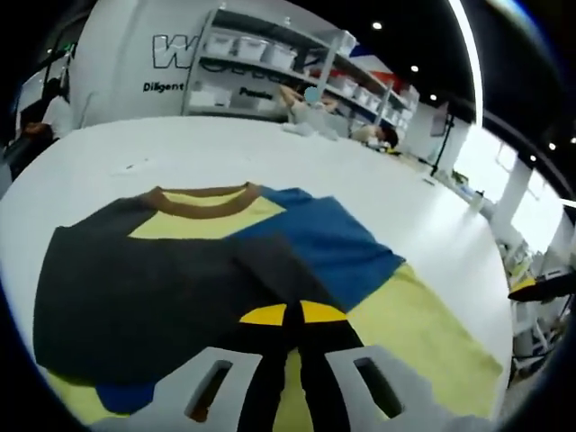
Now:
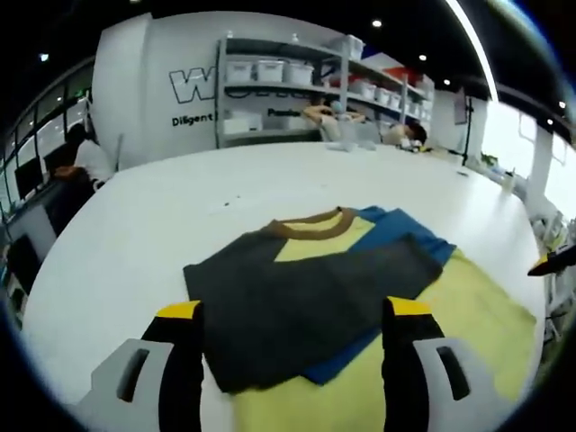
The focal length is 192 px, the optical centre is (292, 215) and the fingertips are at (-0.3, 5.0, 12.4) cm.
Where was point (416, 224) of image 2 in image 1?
[348, 219]
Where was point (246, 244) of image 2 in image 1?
[113, 211]
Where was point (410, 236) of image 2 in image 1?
[332, 232]
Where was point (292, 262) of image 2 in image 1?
[144, 240]
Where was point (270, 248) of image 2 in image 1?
[133, 220]
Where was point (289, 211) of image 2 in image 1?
[187, 182]
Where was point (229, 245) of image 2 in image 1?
[100, 210]
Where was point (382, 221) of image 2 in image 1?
[296, 208]
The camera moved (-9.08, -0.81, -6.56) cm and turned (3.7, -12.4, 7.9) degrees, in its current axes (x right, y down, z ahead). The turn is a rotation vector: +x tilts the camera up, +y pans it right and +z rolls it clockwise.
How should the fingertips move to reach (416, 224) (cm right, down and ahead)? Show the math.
Same point in image 1: (348, 219)
Lens distortion: too large to triangulate
Depth by eye ≈ 27.6 cm
Right of the camera ≈ 21.1 cm
Down from the camera ≈ 1.5 cm
Offset = (right, down, depth) − fingertips = (21.1, 1.5, 27.6) − (-0.3, 5.0, 12.4) = (21.4, -3.5, 15.2) cm
Between the fingers? no
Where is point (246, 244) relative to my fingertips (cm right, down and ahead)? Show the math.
Same point in image 1: (113, 211)
Lens distortion: too large to triangulate
Depth by eye ≈ 23.5 cm
Right of the camera ≈ -5.8 cm
Down from the camera ≈ 3.6 cm
Offset = (right, down, depth) − fingertips = (-5.8, 3.6, 23.5) − (-0.3, 5.0, 12.4) = (-5.5, -1.4, 11.1) cm
Between the fingers? no
